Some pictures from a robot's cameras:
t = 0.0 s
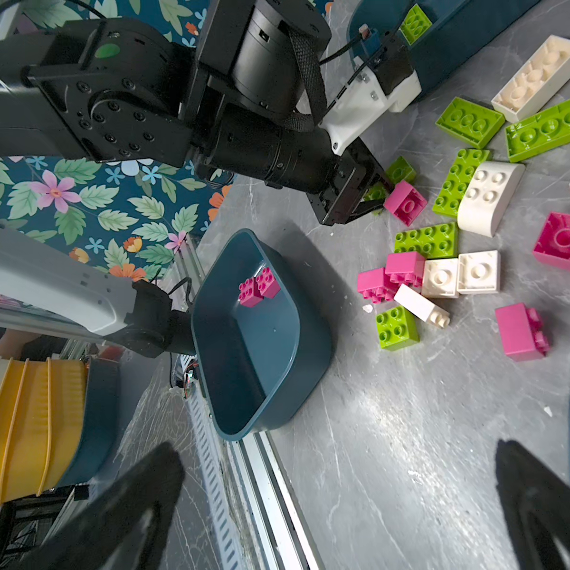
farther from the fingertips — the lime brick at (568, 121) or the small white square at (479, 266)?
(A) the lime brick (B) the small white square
A
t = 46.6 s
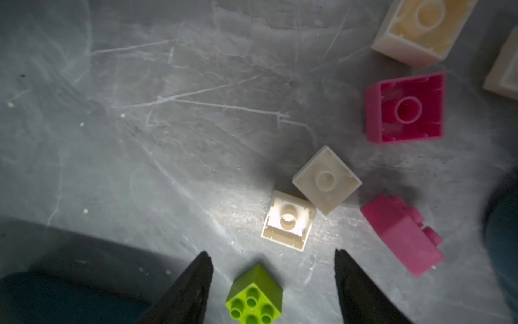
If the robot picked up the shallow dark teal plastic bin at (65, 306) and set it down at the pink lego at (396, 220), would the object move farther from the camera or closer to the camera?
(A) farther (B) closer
B
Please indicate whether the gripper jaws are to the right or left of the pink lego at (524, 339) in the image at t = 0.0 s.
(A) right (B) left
B
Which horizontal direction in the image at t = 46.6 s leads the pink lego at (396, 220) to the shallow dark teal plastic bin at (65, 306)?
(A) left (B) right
A
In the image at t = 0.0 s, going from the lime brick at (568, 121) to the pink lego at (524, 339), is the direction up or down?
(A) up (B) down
B
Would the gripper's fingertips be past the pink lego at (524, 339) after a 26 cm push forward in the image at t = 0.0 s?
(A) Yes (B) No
A
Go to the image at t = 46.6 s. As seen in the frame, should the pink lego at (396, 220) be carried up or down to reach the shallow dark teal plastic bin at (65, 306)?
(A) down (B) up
A
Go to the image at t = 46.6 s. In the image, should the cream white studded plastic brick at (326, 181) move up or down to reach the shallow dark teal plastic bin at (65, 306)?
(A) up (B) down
B
